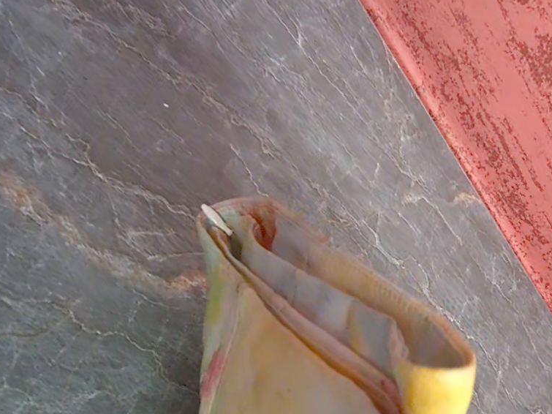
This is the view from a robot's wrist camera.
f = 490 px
The actual distance between point <201, 66> and point <463, 263> is close to 25.2cm.
Looking at point <370, 142> and point <76, 95>, the one further back is point <370, 142>.
The camera's distance to point <548, 278> comes out to 48.6cm.
